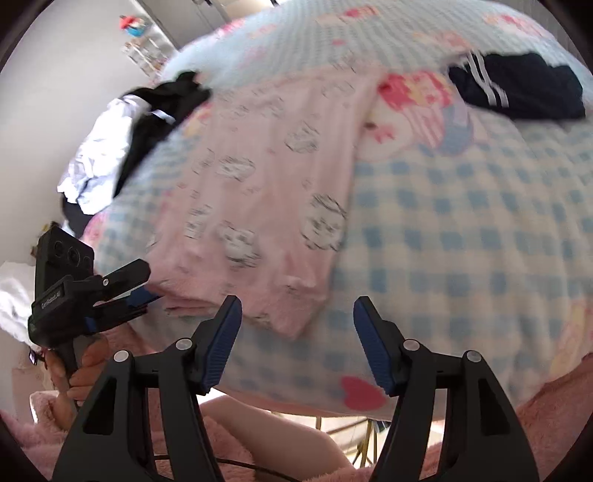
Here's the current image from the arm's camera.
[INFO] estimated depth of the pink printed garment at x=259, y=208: 8.0 inches
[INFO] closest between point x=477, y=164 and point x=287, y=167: point x=477, y=164
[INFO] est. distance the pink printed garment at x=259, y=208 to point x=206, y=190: 3.4 inches
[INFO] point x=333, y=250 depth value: 6.6 inches
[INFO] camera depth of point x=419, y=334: 4.8 inches
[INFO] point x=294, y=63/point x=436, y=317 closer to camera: point x=436, y=317
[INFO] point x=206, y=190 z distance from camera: 9.5 inches
